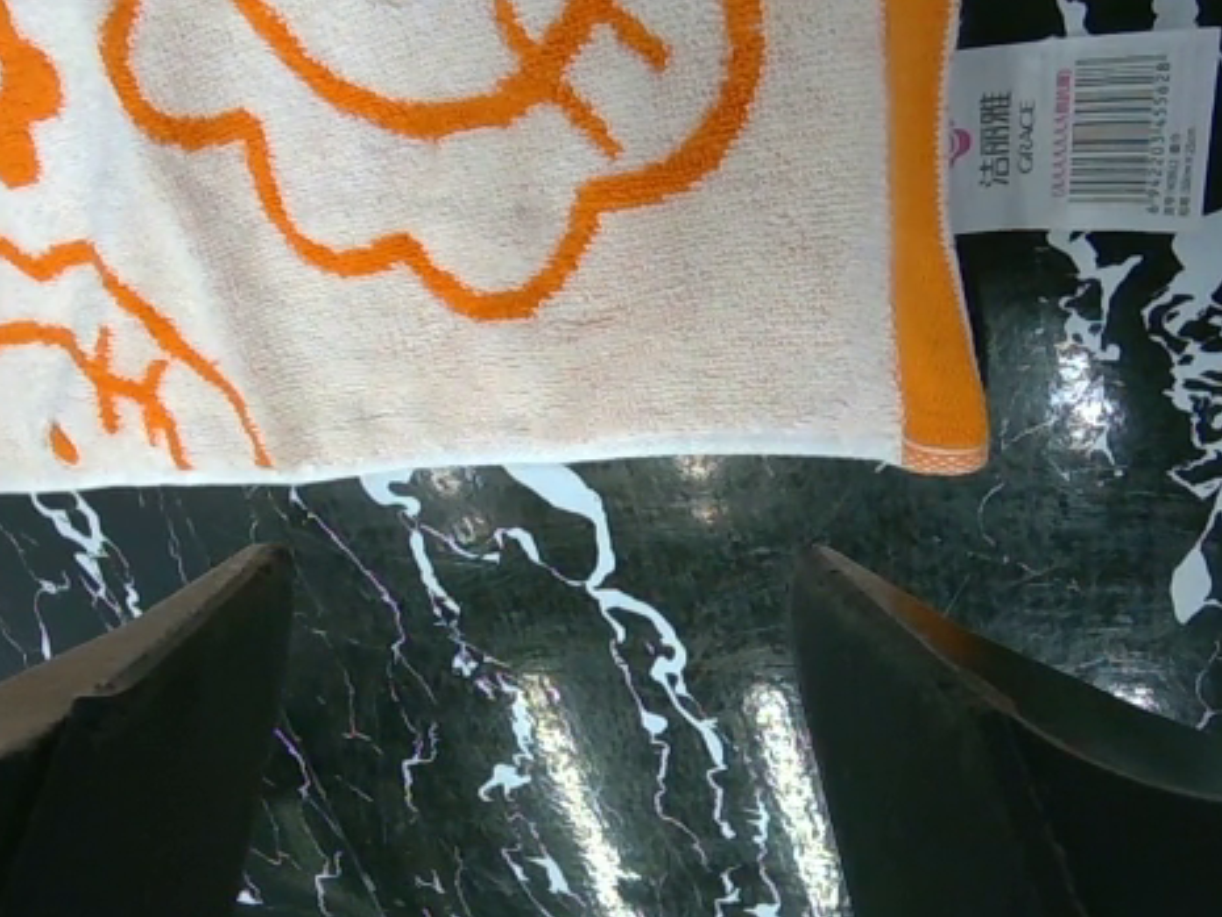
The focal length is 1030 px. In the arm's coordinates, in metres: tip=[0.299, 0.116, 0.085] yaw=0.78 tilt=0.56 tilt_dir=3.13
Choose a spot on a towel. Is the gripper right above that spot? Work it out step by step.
Towel: at (161, 135)
Spot straight below the gripper: (687, 376)
Error right in the image ≈ -0.121 m
Error up in the image ≈ 0.041 m
Image right, in the arm's axes = (cos(yaw), sin(yaw)) = (cos(0.78), sin(0.78)) = (0.711, 0.703)
Image up, in the arm's axes = (-sin(yaw), cos(yaw)) = (-0.703, 0.711)
Move = error right · image right + error up · image up = -0.121 · (0.711, 0.703) + 0.041 · (-0.703, 0.711) = (-0.115, -0.056) m
Goal = tip + move = (0.299, 0.116) + (-0.115, -0.056) = (0.184, 0.060) m
Length of the move = √((-0.115)² + (-0.056)²) = 0.128 m
Lined up (within 0.02 m)? 0.128 ≥ 0.02, so no
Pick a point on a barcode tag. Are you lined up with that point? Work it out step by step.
Barcode tag: at (1073, 132)
Spot straight below the gripper: (687, 376)
Error right in the image ≈ 0.061 m
Error up in the image ≈ 0.053 m
Image right, in the arm's axes = (cos(yaw), sin(yaw)) = (cos(0.78), sin(0.78)) = (0.711, 0.703)
Image up, in the arm's axes = (-sin(yaw), cos(yaw)) = (-0.703, 0.711)
Move = error right · image right + error up · image up = 0.061 · (0.711, 0.703) + 0.053 · (-0.703, 0.711) = (0.006, 0.081) m
Goal = tip + move = (0.299, 0.116) + (0.006, 0.081) = (0.305, 0.197) m
Length of the move = √(0.006² + 0.081²) = 0.081 m
Lined up (within 0.02 m)? 0.081 ≥ 0.02, so no
